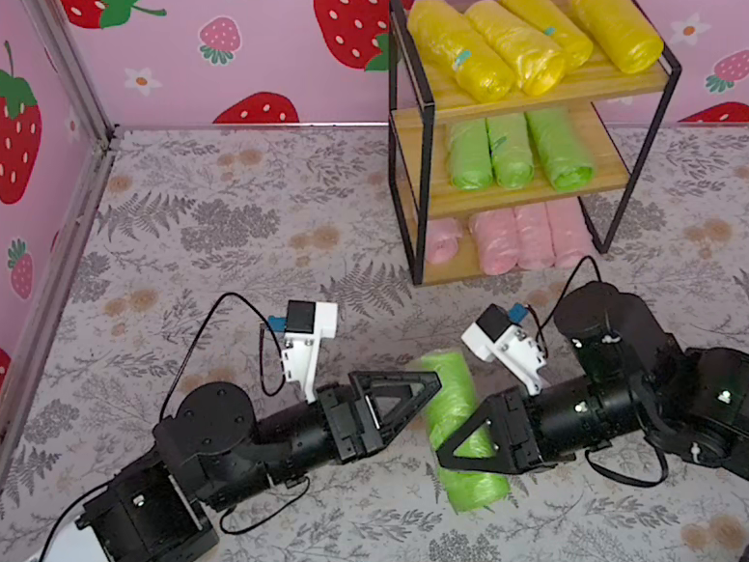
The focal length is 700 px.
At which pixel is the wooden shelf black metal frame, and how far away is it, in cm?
(522, 185), 91.4 cm
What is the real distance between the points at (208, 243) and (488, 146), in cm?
46.0
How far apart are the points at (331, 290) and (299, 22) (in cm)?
42.5
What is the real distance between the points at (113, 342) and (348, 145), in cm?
48.7
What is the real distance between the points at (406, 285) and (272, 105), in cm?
42.4
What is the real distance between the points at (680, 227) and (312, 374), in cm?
72.2
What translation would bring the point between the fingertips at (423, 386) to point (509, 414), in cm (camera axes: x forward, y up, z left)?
-4.6, -1.1, -7.2
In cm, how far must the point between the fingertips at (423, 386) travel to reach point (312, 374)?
10.6
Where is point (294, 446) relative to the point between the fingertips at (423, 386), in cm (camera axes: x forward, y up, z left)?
-6.5, -3.2, 10.8
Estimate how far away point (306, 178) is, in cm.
116.8
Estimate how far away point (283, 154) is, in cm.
119.9
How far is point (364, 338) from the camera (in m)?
0.981
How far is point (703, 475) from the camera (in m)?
0.863
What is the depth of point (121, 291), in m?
1.028
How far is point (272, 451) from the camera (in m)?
0.576
